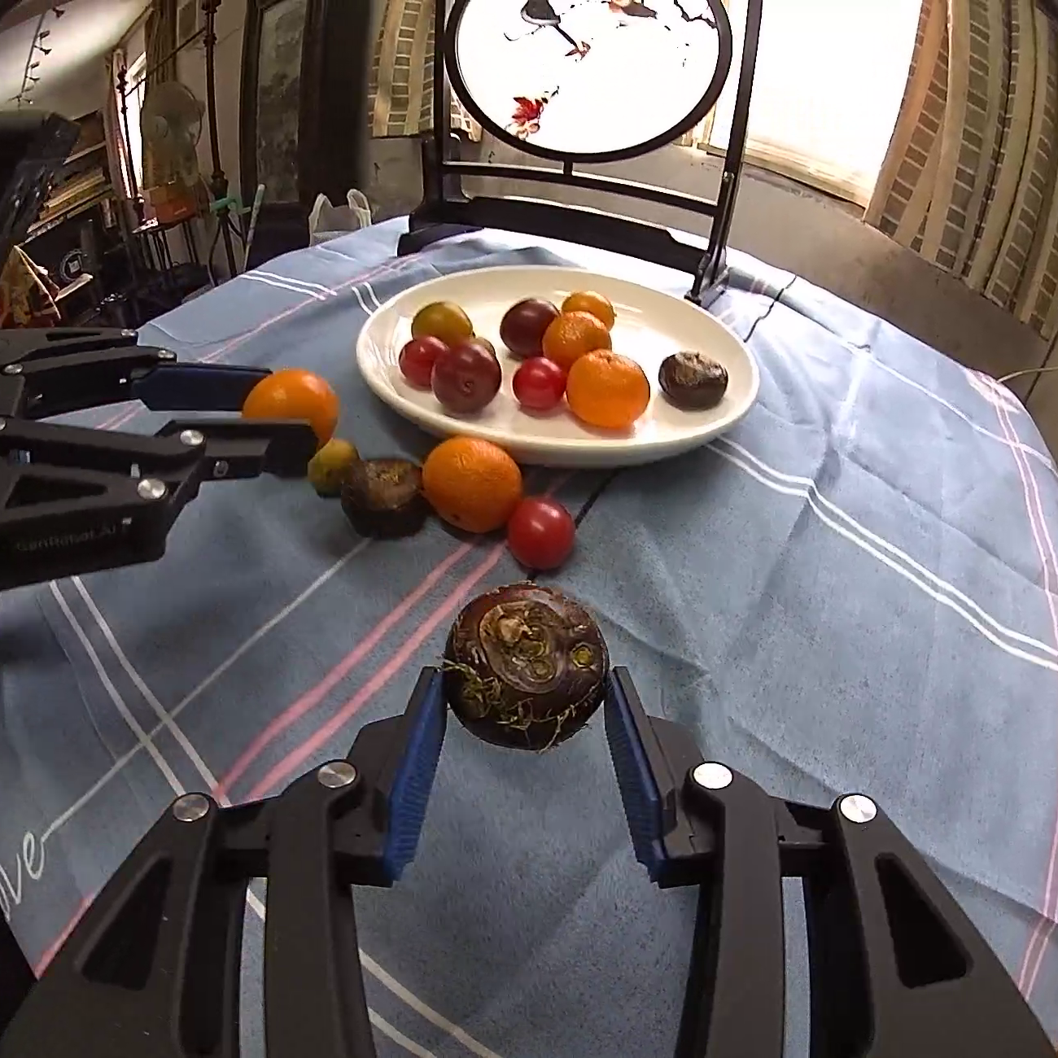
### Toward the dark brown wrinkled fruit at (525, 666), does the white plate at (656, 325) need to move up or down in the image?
Down

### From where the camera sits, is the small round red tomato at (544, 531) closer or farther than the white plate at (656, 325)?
Closer

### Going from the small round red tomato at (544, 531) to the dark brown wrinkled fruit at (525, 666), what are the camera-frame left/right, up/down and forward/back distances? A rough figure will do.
Left 0 in, down 1 in and back 3 in

